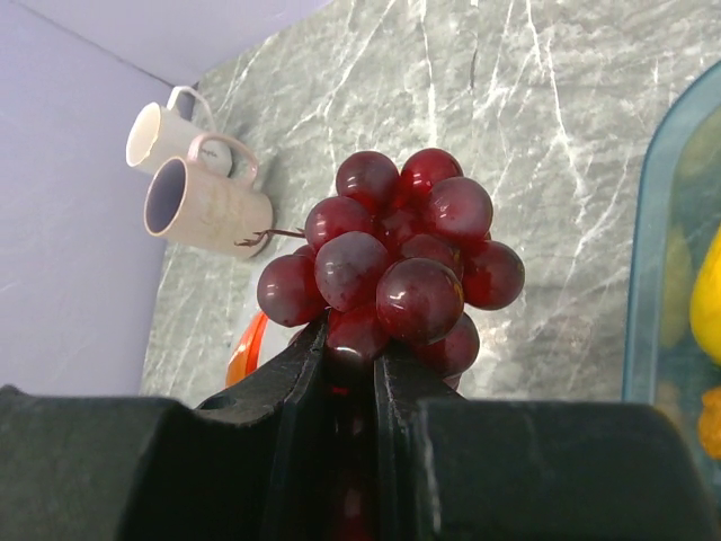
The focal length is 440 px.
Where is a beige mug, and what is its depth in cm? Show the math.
Position in the image: (204, 209)
Endpoints: (155, 176), (270, 206)
Apparent size = √((270 − 155)² + (206 − 176)²) = 119 px
True size ≈ 12.8 cm
Depth = focal length × true size ÷ apparent size = 440 × 12.8 ÷ 119 = 47.3 cm
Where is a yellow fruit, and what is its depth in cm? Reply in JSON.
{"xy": [704, 312], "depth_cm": 21.5}
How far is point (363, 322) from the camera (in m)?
0.11
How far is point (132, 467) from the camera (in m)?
0.03
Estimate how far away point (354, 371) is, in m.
0.11
